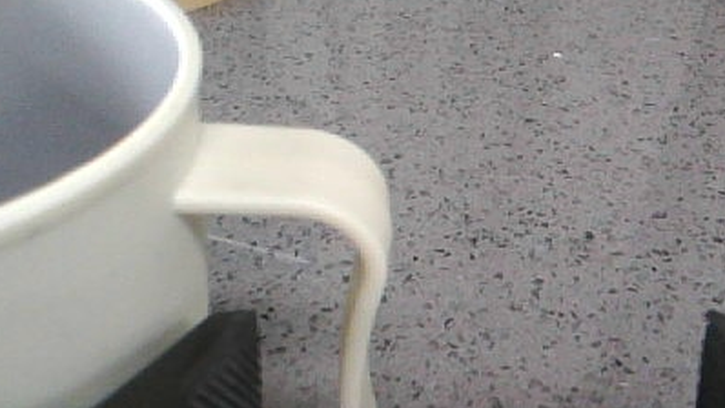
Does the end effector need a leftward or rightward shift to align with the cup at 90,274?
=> left
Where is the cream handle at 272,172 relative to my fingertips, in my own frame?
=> left 30mm, then up 28mm, then forward 12mm
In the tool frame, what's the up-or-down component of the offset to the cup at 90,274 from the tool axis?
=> up 23mm
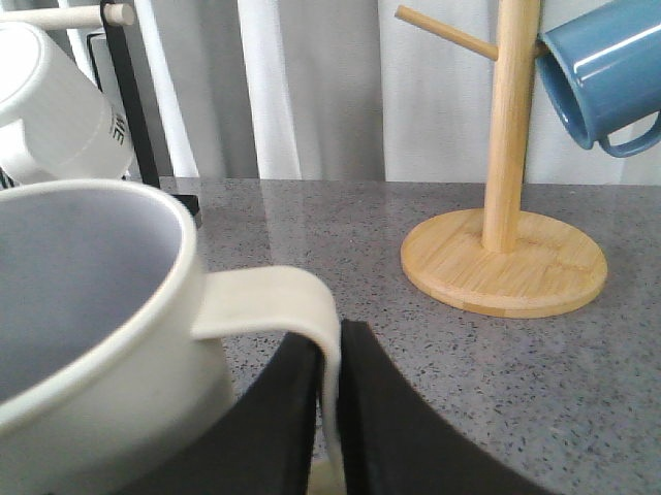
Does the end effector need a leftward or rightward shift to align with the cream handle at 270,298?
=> left
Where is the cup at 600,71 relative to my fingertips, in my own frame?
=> right 136mm, then up 59mm, then forward 169mm
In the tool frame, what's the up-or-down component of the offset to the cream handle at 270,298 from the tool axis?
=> up 27mm
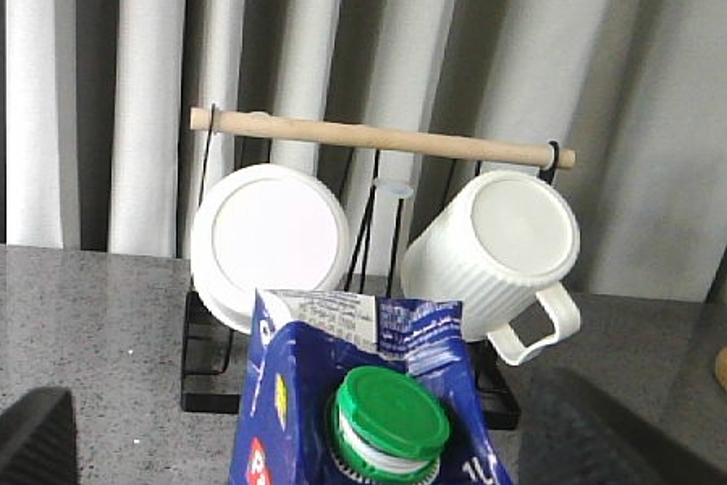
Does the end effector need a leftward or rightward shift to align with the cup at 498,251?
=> right
